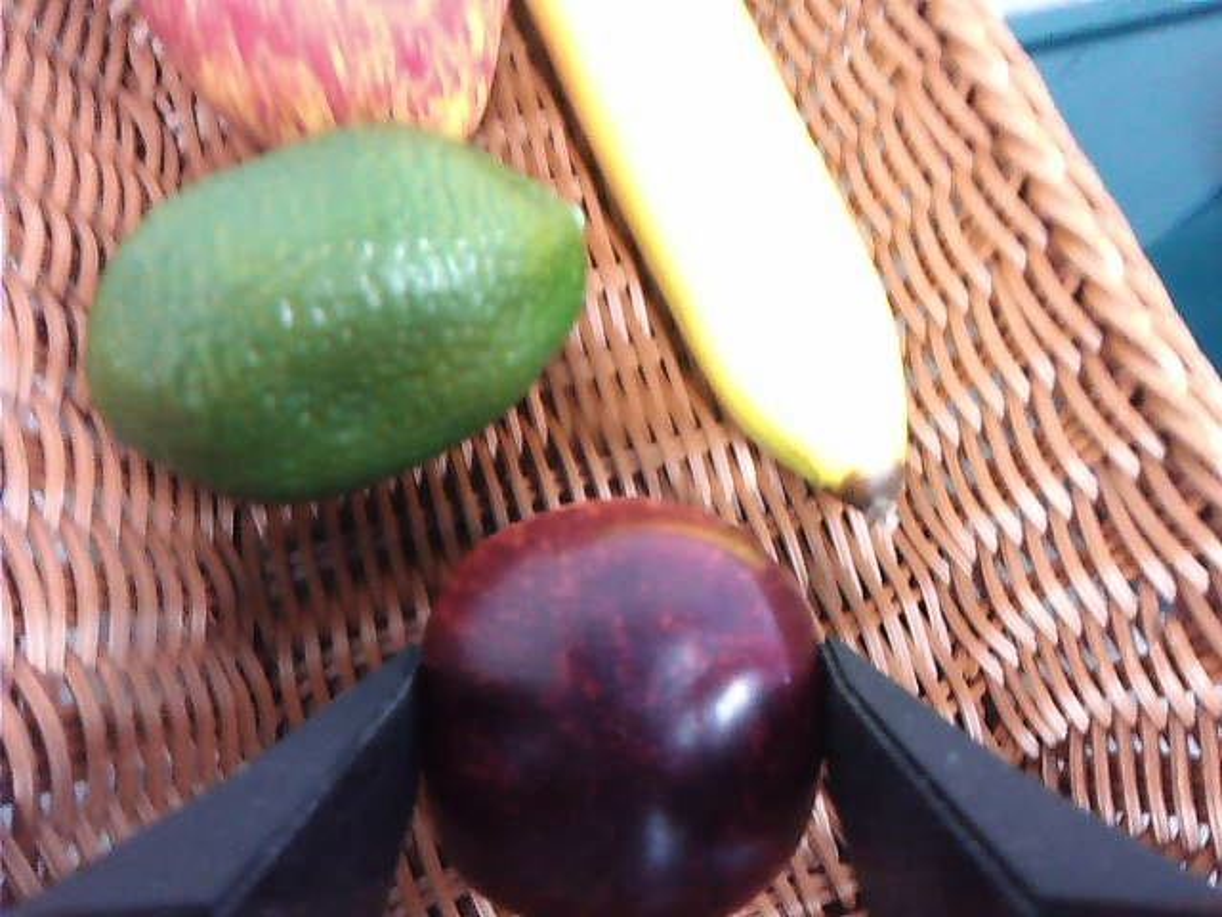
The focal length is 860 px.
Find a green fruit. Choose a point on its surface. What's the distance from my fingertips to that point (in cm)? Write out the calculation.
Where the fingertips would meet: at (632, 668), depth ≈ 12.3 cm
Green fruit: at (335, 308), depth ≈ 13.4 cm
Ahead = object depth - fingertip depth = 13.4 - 12.3 = 1.1 cm
Right of the fingertips ≈ -4.6 cm
Down from the fingertips ≈ -5.3 cm
Distance = sqrt(ahead^2 + right^2 + down^2) = sqrt(1.1^2 + (-4.6)^2 + (-5.3)^2) = 7.1 cm
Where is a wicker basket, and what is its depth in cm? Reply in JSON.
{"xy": [1072, 476], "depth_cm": 15.1}
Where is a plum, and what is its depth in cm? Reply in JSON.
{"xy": [621, 705], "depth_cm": 9.8}
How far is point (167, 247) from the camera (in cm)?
13.6
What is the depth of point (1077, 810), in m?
0.078
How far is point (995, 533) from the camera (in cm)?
16.5
